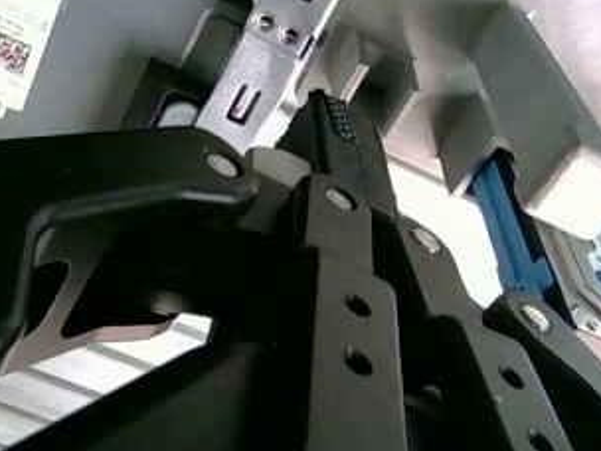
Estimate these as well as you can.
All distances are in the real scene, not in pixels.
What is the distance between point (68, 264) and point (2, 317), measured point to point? roughly 23mm
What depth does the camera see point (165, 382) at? roughly 80mm
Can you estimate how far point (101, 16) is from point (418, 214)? roughly 255mm
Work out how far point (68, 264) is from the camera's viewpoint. roughly 96mm
